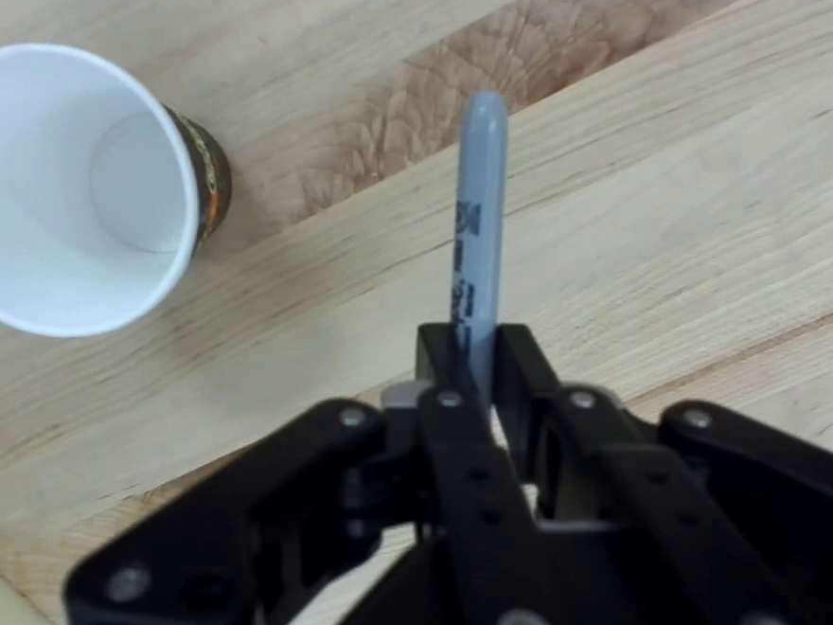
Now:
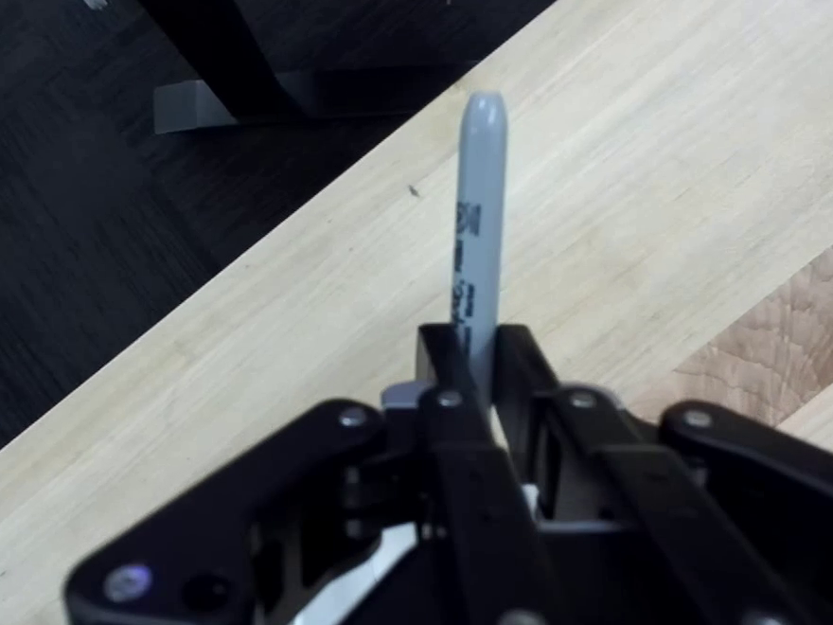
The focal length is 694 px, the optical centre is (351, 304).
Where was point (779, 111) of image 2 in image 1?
out of view
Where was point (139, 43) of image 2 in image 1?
out of view
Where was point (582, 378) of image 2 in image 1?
[319, 50]
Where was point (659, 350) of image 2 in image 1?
[395, 38]
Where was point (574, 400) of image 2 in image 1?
on the gripper
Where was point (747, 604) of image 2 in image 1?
on the gripper
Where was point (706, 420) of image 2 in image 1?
on the gripper
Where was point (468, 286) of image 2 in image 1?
moved
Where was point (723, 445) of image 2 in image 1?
on the gripper
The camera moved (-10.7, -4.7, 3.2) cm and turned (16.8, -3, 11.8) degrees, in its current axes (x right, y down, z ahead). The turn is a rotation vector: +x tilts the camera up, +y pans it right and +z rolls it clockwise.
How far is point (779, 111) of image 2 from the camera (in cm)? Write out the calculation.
In image 1: out of view, so can't triangulate
Depth by eye: about 29.1 cm
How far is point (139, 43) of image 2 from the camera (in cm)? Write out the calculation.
In image 1: out of view, so can't triangulate
Depth by eye: about 126.0 cm
